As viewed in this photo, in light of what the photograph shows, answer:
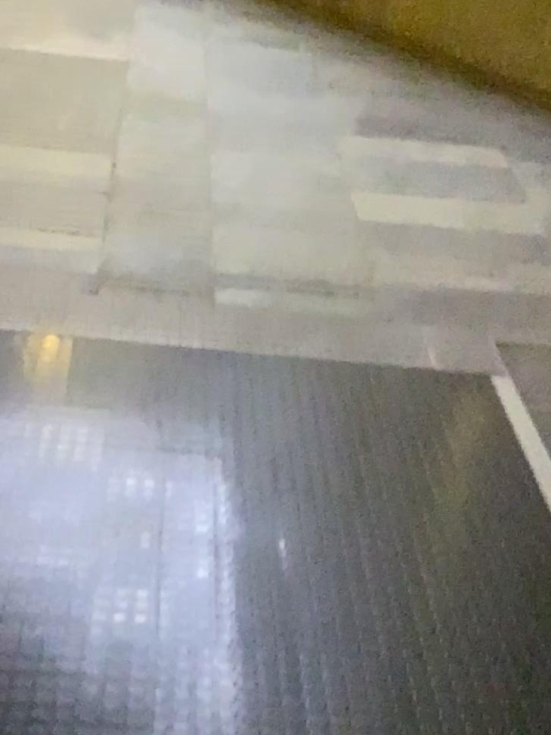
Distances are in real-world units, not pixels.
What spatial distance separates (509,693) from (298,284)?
1631 mm

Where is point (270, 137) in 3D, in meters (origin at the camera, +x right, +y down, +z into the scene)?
(-0.02, -0.80, 4.32)

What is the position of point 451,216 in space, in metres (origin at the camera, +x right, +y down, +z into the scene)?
(0.56, -0.48, 3.94)

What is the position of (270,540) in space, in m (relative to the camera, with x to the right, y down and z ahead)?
(-0.01, 0.32, 2.25)

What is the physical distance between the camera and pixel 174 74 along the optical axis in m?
4.80

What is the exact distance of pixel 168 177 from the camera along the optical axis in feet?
12.8

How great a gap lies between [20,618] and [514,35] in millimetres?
3811

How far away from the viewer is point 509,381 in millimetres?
3017

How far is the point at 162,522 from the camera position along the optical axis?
7.38 feet

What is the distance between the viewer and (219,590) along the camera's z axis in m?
2.09

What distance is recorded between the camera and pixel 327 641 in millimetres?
2002

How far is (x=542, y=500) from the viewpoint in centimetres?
251

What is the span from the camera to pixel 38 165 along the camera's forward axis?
12.6 feet

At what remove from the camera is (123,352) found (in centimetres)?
287
